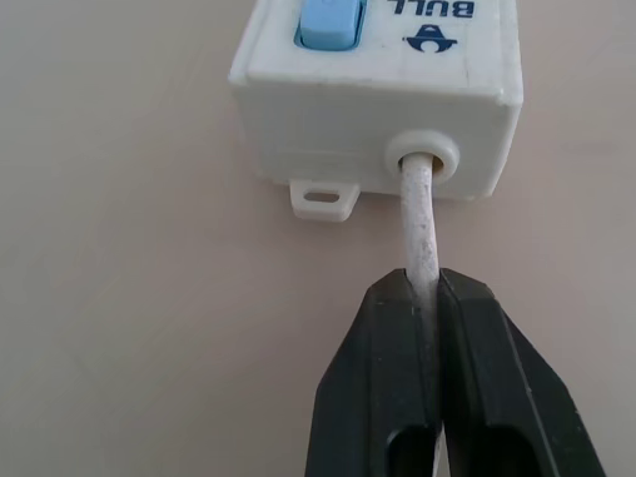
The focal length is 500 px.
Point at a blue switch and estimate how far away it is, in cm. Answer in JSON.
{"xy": [331, 15], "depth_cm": 10.4}
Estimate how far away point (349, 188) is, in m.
0.122
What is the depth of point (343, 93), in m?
0.100
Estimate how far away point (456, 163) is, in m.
0.109
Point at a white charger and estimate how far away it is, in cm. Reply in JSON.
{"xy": [378, 54], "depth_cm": 10.3}
